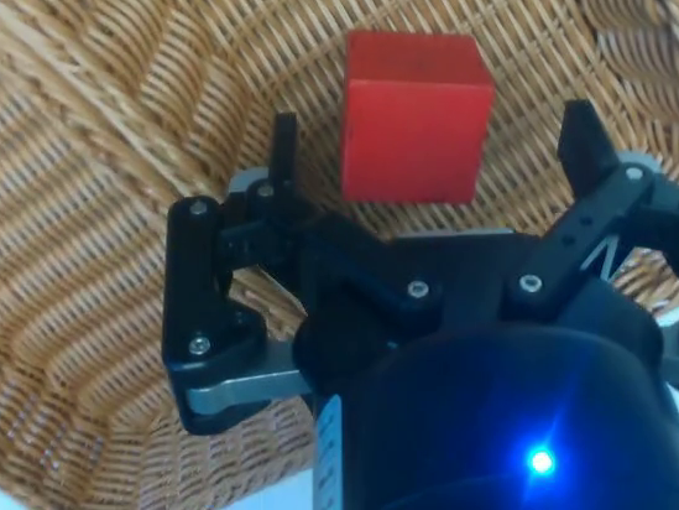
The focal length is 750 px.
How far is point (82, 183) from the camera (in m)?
0.348
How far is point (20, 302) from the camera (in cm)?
38.7
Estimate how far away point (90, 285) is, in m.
0.382
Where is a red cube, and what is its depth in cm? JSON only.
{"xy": [417, 115], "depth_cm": 26.6}
